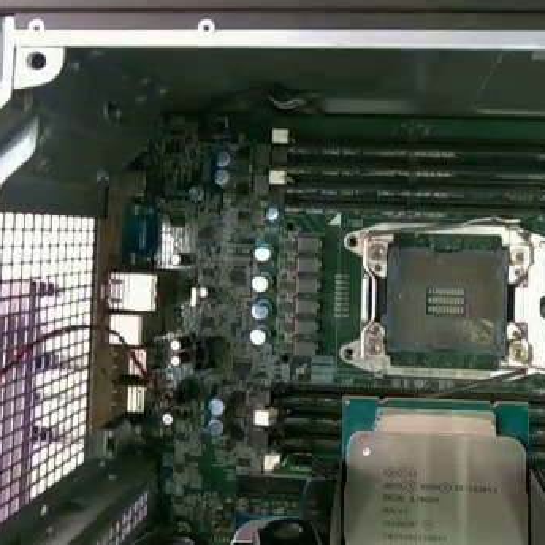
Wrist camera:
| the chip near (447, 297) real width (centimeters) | 5.9 |
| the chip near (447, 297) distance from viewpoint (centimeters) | 30.8 |
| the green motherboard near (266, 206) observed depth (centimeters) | 31.5 |
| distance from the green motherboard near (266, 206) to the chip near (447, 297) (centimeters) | 10.0 |
